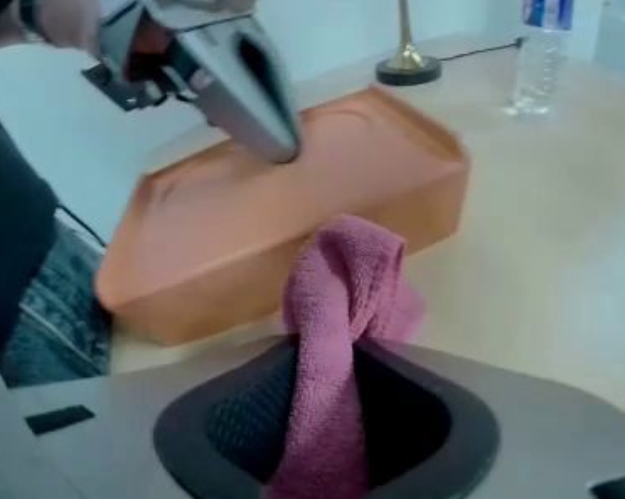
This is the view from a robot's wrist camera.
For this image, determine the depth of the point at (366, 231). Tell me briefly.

The depth of the point at (366, 231) is 10.7 cm.

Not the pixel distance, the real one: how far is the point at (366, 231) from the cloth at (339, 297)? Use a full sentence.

Going straight from the point at (366, 231) to the cloth at (339, 297) covers 3.0 cm.

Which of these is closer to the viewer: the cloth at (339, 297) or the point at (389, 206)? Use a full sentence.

Between the cloth at (339, 297) and the point at (389, 206), the lens is nearest to the cloth at (339, 297).

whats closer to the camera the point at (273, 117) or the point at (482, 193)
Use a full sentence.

Looking at the point at (273, 117) and the point at (482, 193), the camera sits closer to the point at (273, 117).

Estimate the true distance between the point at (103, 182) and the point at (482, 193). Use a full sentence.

Measured point to point, the point at (103, 182) and the point at (482, 193) are 71.9 cm apart.

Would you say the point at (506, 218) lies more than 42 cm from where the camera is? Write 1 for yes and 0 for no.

0

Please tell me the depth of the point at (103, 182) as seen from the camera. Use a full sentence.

Looking through the camera, the point at (103, 182) is about 49.7 cm away.

